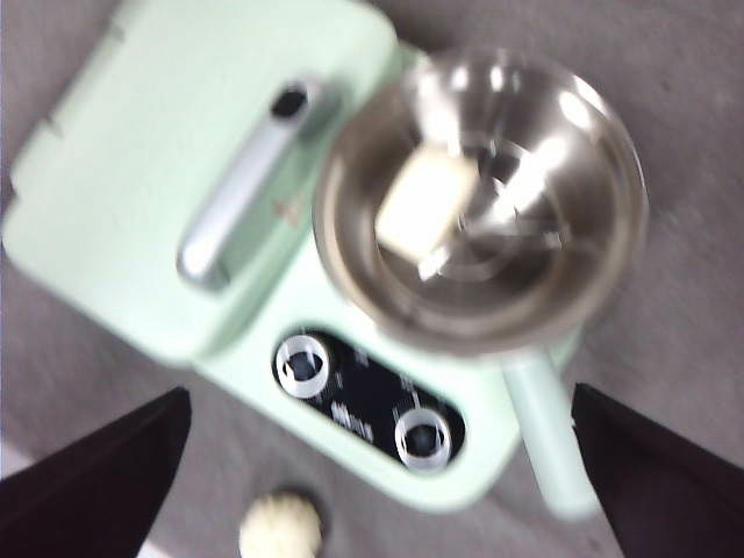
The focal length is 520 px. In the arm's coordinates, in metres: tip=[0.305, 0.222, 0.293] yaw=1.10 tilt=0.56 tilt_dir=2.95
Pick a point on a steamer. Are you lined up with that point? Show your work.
Steamer: pixel (348, 249)
Spot straight below the gripper: (436, 378)
Error right in the picture ≈ -0.038 m
Error up in the picture ≈ 0.065 m
Picture right, in the arm's axes = (cos(yaw), sin(yaw)) = (cos(1.10), sin(1.10)) = (0.454, 0.891)
Picture up, in the arm's axes = (-sin(yaw), cos(yaw)) = (-0.891, 0.454)
Move = error right × picture right + error up × picture up = -0.038 × (0.454, 0.891) + 0.065 × (-0.891, 0.454) = (-0.075, -0.004) m
New position = tip + move = (0.305, 0.222) + (-0.075, -0.004) = (0.230, 0.218) m
Length of the move = √((-0.075)² + (-0.004)²) = 0.075 m
Lined up (within 0.02 m)? 0.075 ≥ 0.02, so no
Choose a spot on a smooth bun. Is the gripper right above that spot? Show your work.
Smooth bun: pixel (281, 530)
Spot straight below the gripper: (436, 378)
Error right in the picture ≈ -0.105 m
Error up in the picture ≈ -0.102 m
Picture right, in the arm's axes = (cos(yaw), sin(yaw)) = (cos(1.10), sin(1.10)) = (0.454, 0.891)
Picture up, in the arm's axes = (-sin(yaw), cos(yaw)) = (-0.891, 0.454)
Move = error right × picture right + error up × picture up = -0.105 × (0.454, 0.891) + (-0.102) × (-0.891, 0.454) = (0.043, -0.140) m
New position = tip + move = (0.305, 0.222) + (0.043, -0.140) = (0.348, 0.082) m
Length of the move = √(0.043² + (-0.140)²) = 0.146 m
Lined up (within 0.02 m)? 0.146 ≥ 0.02, so no
